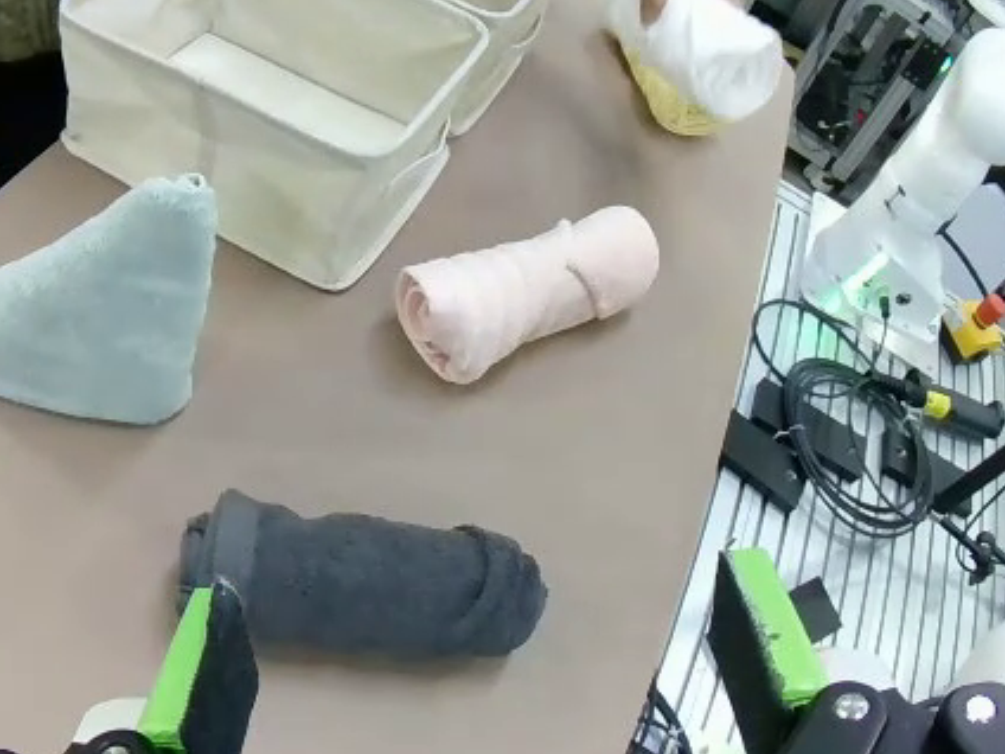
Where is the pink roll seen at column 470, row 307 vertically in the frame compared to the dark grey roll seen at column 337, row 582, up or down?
up

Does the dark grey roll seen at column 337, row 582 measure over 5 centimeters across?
Yep

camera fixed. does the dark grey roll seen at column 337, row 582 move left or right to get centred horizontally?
right

